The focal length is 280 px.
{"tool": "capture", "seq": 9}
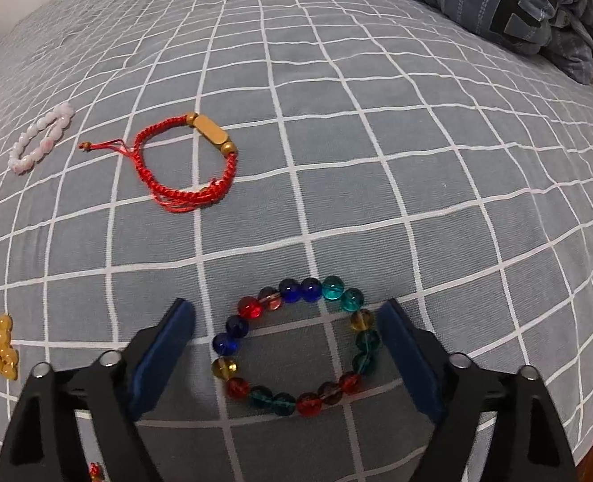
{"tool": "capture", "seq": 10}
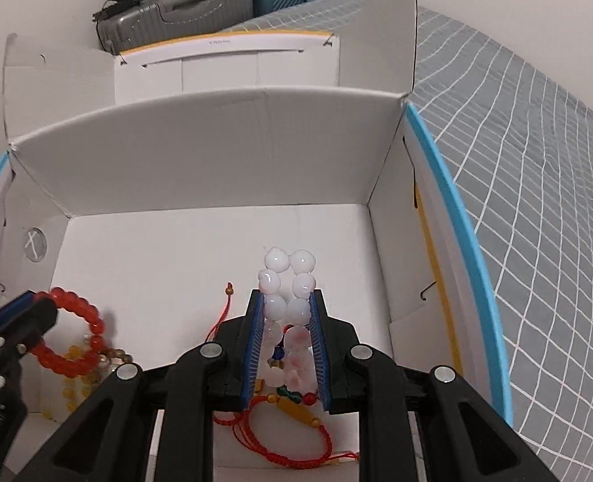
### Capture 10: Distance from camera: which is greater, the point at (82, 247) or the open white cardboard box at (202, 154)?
the point at (82, 247)

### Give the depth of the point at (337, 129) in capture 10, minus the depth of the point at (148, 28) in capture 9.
-6.5cm

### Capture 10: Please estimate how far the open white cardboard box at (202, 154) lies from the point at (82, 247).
16.9cm

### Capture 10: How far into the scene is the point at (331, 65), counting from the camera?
33.4cm

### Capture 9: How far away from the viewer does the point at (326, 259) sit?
11.9cm

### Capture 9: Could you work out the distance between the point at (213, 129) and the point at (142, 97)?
8.5cm

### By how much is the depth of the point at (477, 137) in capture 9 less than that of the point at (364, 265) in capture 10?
8.1cm

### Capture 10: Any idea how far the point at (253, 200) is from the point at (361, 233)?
10.1cm

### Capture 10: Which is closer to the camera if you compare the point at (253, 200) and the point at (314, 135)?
the point at (314, 135)

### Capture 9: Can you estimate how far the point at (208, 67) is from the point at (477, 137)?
20.3cm

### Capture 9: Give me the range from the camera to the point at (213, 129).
13.7cm

